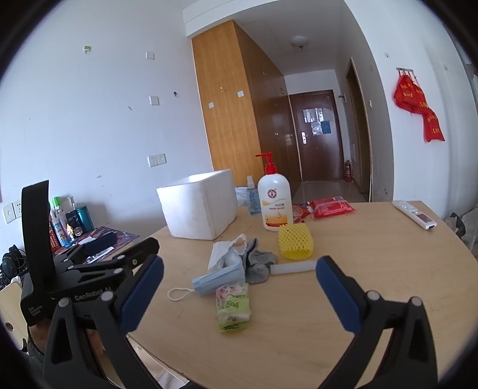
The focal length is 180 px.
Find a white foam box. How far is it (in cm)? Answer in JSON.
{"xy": [198, 208], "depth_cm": 45.9}
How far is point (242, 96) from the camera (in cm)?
161.0
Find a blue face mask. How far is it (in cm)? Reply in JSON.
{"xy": [218, 278], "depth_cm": 27.2}
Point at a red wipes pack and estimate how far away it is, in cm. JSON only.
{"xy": [331, 207], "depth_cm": 46.9}
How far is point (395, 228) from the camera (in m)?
0.323
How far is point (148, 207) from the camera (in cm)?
126.9
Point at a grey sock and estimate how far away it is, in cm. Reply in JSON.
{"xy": [257, 263], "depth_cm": 30.6}
